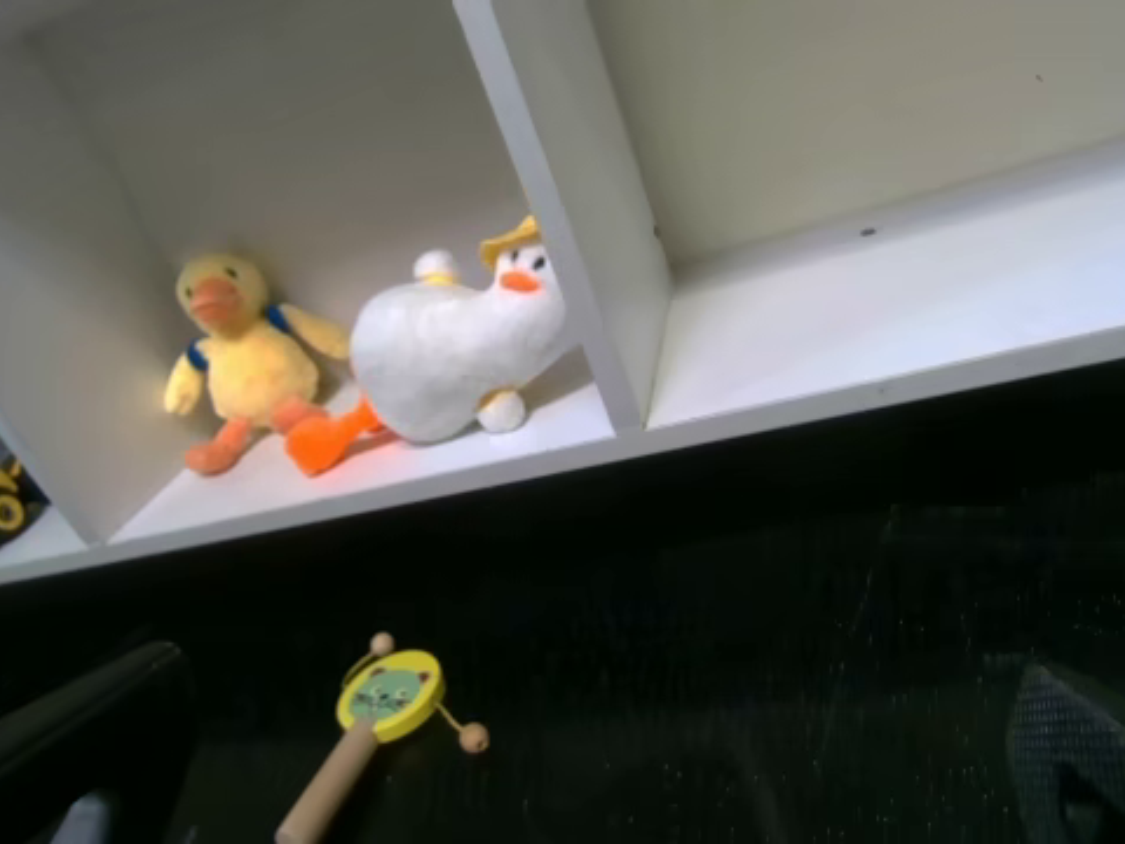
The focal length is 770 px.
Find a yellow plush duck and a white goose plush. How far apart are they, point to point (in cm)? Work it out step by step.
Yellow plush duck: at (254, 364), depth ≈ 46.0 cm
White goose plush: at (453, 343), depth ≈ 34.4 cm
Difference across the image ≈ 13.6 cm
Depth difference = 46.0 - 34.4 = 11.6 cm
Distance = √(difference across the image² + depth difference²) = √(13.6² + 11.6²) = 17.9 cm
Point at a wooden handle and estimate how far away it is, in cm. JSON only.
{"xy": [322, 798], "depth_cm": 30.7}
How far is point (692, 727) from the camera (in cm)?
29.4
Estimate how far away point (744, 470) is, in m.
0.425
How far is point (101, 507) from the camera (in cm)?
42.6
